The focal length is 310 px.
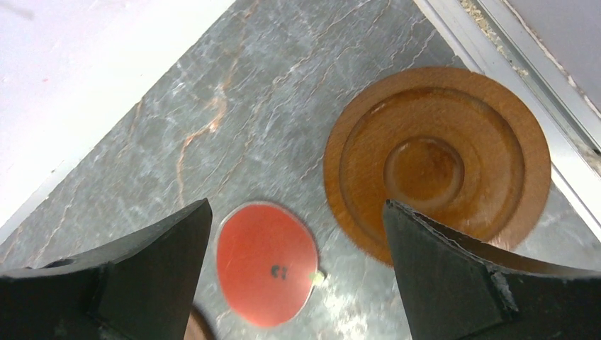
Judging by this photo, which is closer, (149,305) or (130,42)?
(149,305)

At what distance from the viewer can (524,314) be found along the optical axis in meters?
0.057

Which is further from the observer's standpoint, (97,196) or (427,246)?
(97,196)

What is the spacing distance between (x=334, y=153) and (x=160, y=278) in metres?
0.113

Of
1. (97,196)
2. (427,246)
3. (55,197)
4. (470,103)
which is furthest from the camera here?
(55,197)

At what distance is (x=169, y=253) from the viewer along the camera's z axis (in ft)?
0.337

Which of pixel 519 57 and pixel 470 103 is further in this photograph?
pixel 519 57

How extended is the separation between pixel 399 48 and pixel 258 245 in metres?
0.152

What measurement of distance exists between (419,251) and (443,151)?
75mm

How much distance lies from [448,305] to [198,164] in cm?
19.4

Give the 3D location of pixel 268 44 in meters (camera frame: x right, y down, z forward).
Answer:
(-0.021, -0.085, 0.205)

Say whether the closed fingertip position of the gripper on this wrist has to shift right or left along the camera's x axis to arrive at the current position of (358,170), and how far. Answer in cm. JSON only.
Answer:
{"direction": "right", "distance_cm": 3.6}

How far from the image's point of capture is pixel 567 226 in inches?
5.69

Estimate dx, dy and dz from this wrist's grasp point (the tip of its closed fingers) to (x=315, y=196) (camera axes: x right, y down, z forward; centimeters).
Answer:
(1.2, -0.1, 4.5)

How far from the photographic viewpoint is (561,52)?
7.04 inches

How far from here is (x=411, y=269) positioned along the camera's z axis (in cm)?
11.1

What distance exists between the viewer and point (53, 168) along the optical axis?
0.310 meters

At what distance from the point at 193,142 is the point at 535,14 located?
239mm

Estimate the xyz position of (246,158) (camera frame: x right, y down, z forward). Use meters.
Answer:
(-0.037, -0.009, 0.214)

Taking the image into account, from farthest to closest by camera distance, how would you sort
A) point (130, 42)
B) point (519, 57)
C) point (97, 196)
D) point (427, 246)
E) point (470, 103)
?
point (97, 196) > point (130, 42) > point (519, 57) > point (470, 103) > point (427, 246)

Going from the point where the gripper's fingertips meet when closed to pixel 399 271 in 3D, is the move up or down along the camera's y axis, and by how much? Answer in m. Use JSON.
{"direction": "down", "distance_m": 0.025}

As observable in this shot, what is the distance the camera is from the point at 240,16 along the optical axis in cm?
21.3

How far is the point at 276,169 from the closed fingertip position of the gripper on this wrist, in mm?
60

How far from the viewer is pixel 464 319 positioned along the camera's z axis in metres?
0.076

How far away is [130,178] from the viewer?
26.2 cm

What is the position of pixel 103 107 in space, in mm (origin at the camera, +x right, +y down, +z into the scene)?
(-176, -57, 273)
